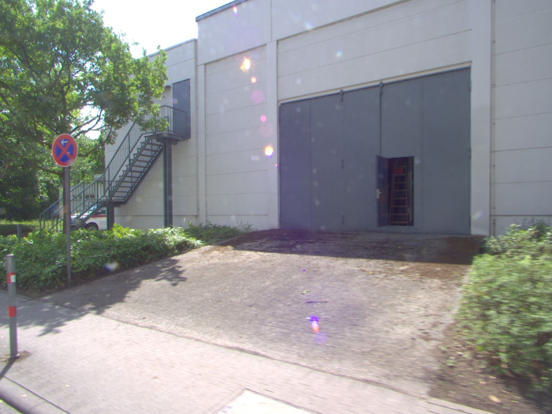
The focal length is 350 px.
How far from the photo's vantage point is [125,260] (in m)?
7.64

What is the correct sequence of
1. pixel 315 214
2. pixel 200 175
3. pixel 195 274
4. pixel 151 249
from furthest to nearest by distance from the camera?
pixel 200 175 → pixel 315 214 → pixel 151 249 → pixel 195 274

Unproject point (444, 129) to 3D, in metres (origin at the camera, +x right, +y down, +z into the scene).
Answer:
(4.45, -1.97, 9.08)

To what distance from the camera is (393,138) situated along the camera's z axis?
9851 millimetres

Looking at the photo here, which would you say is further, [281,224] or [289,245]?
[281,224]

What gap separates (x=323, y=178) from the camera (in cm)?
1104

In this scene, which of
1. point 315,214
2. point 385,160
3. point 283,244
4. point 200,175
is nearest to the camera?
point 283,244

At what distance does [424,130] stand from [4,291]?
33.3ft

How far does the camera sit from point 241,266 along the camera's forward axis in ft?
23.0

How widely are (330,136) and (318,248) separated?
423 centimetres

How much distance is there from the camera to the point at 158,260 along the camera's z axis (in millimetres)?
8218

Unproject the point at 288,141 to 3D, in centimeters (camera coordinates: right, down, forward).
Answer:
(41, -213, 1179)

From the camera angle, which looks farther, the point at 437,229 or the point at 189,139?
the point at 189,139

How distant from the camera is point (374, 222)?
10130 millimetres

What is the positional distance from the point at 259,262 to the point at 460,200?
5.52m

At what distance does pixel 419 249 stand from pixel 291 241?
3.20m

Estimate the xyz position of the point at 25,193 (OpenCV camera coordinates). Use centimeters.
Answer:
(-1518, -76, 2164)

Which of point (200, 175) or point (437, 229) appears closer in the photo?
point (437, 229)

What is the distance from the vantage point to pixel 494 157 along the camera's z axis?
8400 millimetres

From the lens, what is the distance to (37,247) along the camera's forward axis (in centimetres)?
736

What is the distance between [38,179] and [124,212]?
11610mm

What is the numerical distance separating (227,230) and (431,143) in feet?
21.0

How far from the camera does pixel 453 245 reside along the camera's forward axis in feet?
23.9
